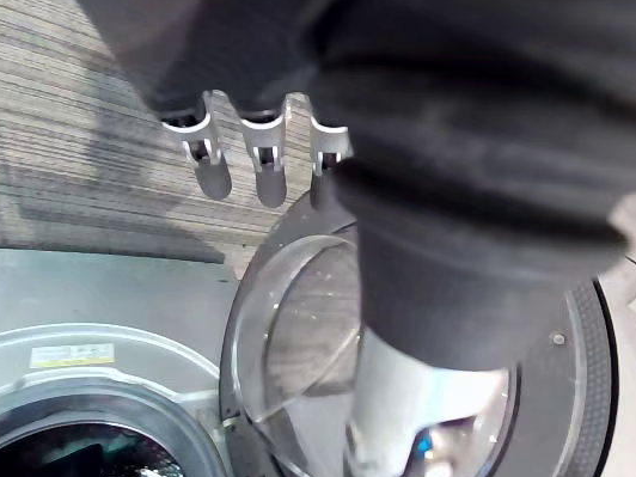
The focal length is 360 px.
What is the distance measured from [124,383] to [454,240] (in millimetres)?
518

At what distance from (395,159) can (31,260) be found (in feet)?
2.154

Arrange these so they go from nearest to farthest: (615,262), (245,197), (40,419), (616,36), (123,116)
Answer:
(616,36)
(615,262)
(40,419)
(123,116)
(245,197)

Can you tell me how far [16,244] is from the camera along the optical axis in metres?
0.547

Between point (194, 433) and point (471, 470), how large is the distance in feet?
1.155

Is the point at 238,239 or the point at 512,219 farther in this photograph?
the point at 238,239

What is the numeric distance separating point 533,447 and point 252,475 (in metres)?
0.329

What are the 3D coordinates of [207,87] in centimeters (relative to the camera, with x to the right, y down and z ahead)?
(-2.5, -3.4, 8.4)

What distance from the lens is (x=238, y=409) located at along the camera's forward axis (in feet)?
1.437

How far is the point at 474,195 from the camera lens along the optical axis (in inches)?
2.53

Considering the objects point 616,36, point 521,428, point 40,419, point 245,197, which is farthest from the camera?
point 245,197

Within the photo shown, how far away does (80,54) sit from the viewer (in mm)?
453

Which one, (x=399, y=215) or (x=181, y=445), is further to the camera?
(x=181, y=445)

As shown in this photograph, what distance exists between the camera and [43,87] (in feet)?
1.493

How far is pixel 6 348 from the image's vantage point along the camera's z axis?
425mm

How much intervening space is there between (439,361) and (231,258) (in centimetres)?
68.6

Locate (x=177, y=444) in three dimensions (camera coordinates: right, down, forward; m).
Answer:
(-0.180, 0.262, 0.439)

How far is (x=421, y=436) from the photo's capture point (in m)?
0.119

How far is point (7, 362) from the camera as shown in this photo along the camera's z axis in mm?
412

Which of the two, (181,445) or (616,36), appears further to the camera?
(181,445)

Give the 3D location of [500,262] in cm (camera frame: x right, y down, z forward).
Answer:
(3.4, 0.4, 6.7)

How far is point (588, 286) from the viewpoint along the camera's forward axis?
234mm

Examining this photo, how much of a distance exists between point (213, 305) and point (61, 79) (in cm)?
38.5
